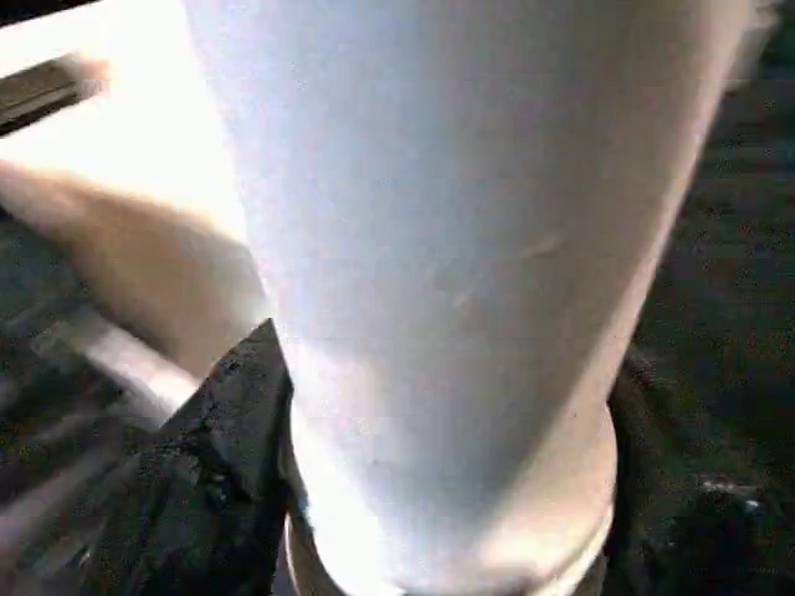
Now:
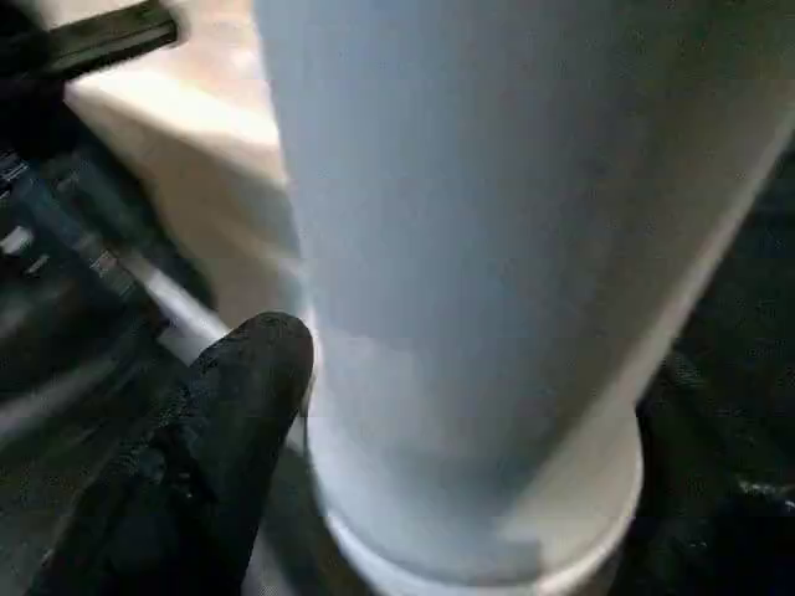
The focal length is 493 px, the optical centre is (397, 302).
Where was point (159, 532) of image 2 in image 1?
on the gripper
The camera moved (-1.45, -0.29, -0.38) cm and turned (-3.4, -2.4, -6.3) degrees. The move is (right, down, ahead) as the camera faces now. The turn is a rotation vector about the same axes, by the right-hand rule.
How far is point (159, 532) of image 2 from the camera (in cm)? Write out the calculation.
Same point in image 1: it moves with the camera, so can't triangulate
Depth: about 6.1 cm
